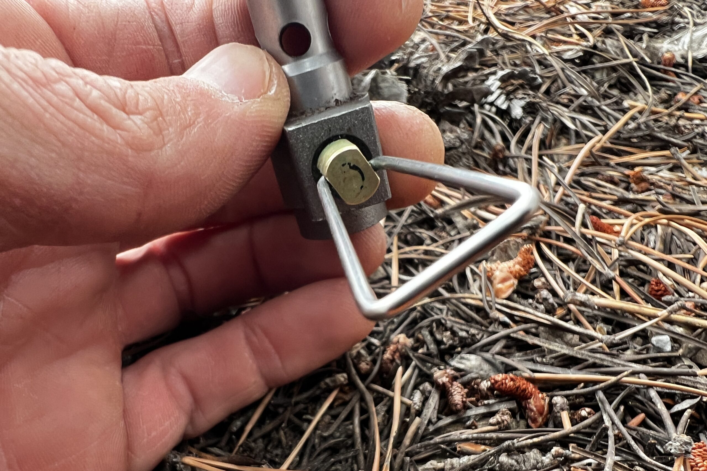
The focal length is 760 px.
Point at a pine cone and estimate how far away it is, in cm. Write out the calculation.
Location: (524, 396)
Opposite edges: (494, 375), (546, 417)
Span in the image = √((546 − 494)² + (417 − 375)²) = 67 px
Physical span ≈ 2.4 cm
Depth = focal length × physical span ÷ span in the image = 760 × 2.4 ÷ 67 = 27.2 cm
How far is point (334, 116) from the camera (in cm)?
25.9
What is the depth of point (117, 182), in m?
0.25
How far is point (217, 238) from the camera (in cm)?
36.6
